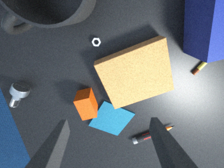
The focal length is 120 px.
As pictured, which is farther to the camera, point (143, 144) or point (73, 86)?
point (143, 144)

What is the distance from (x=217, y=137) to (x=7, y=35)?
549 mm

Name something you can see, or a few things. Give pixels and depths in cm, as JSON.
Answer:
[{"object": "box", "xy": [136, 72], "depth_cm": 21.6}, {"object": "tile", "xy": [111, 118], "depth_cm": 29.2}, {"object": "nut", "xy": [95, 44], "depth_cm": 21.0}, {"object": "bolt", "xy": [18, 93], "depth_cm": 21.9}, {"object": "marker", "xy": [145, 136], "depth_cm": 31.9}, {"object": "block", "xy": [86, 103], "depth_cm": 22.8}]

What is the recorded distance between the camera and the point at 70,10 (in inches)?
7.35

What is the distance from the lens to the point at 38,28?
19.9 cm

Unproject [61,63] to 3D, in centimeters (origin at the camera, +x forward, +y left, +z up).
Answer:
(22.8, 9.3, 3.8)

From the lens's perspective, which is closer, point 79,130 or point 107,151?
point 79,130

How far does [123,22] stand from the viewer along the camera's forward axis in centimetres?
20.2

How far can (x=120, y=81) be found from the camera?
0.223 m

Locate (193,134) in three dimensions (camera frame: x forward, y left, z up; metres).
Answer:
(0.343, -0.226, -0.139)

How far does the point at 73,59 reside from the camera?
226mm

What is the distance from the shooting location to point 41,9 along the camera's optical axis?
0.169m

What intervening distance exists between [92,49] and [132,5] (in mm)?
93

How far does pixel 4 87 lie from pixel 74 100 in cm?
14.9

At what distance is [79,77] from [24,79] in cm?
10.6

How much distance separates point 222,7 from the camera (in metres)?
0.145

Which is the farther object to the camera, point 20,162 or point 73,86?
point 20,162

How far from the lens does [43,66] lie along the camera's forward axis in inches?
9.05
